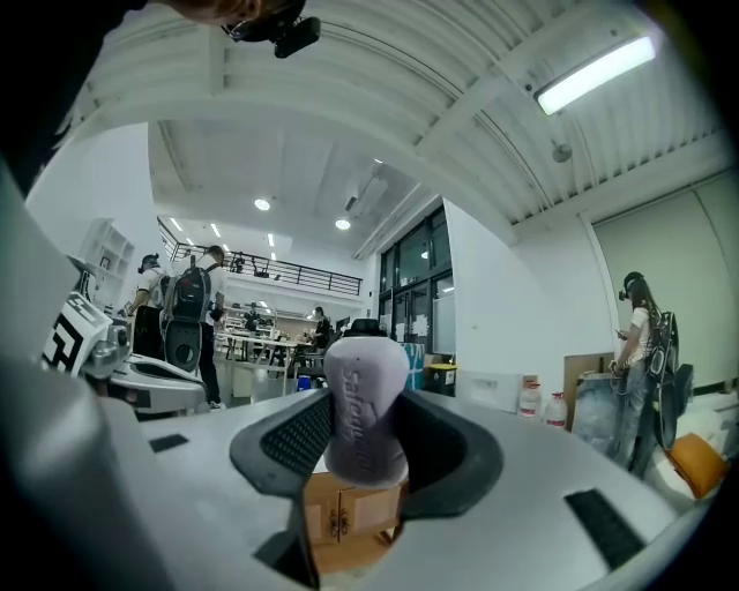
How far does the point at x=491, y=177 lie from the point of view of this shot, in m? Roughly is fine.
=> Around 1.42 m.
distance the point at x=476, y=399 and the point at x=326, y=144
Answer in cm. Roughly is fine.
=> Around 587 cm.
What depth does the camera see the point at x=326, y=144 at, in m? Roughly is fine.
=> Around 3.26 m.
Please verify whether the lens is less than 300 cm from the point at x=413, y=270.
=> Nope.
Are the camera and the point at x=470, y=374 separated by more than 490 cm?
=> Nope.
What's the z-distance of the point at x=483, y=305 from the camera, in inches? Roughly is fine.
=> Around 96 in.
